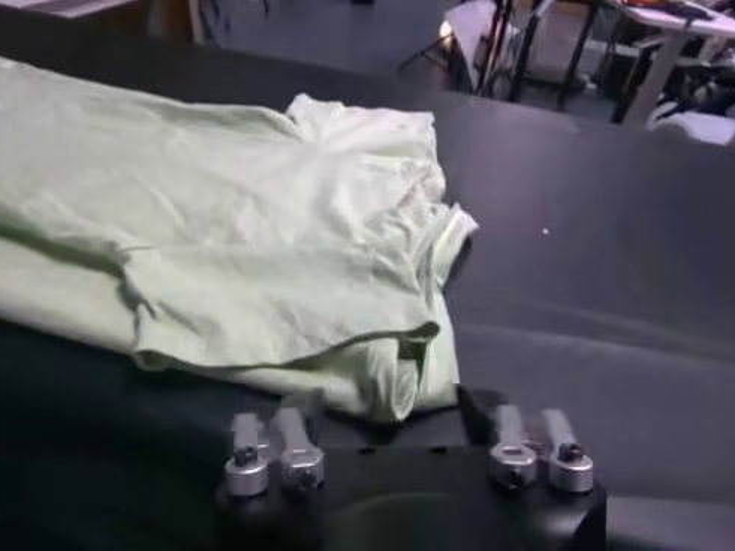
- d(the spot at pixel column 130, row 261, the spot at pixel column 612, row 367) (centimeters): 31
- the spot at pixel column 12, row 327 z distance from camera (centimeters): 28
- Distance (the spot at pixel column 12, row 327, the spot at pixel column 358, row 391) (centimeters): 20
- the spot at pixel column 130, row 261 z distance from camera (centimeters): 30
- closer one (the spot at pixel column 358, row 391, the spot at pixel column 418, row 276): spot at pixel column 358, row 391
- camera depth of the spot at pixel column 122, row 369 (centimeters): 26
